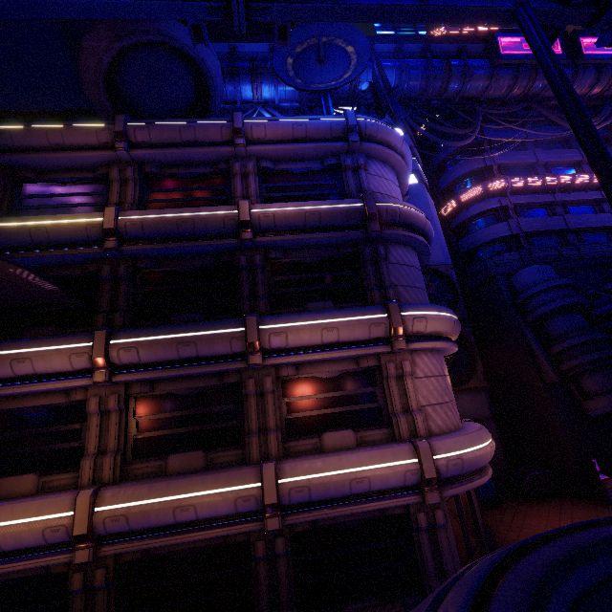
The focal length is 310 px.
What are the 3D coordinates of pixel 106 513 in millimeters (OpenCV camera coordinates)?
(-5452, 5687, 8367)

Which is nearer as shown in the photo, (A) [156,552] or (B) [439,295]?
(A) [156,552]

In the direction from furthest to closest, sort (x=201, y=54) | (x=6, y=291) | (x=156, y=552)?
1. (x=201, y=54)
2. (x=156, y=552)
3. (x=6, y=291)

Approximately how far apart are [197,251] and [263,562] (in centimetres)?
1053

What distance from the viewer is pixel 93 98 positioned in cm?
1288

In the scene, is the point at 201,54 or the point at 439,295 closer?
the point at 201,54

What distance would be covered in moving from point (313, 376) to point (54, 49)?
1966cm

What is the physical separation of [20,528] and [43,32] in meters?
19.9

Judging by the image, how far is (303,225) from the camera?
476 inches

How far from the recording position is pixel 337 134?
13.8 metres

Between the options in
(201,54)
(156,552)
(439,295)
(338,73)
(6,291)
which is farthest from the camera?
(439,295)

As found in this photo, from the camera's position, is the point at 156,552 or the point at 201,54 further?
the point at 201,54

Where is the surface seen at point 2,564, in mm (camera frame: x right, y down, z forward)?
(-8062, 6868, 8125)

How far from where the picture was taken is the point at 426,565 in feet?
30.5

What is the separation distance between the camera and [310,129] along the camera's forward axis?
1355 cm

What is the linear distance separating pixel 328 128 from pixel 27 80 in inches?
631

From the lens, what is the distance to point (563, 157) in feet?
99.5

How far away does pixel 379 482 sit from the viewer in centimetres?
919

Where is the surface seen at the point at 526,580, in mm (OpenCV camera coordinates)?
(1142, 1425, 1586)

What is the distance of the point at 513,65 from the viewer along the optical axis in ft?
86.4

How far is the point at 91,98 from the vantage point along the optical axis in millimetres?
12984

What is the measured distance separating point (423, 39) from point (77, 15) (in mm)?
31681

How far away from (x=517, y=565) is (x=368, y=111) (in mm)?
19019
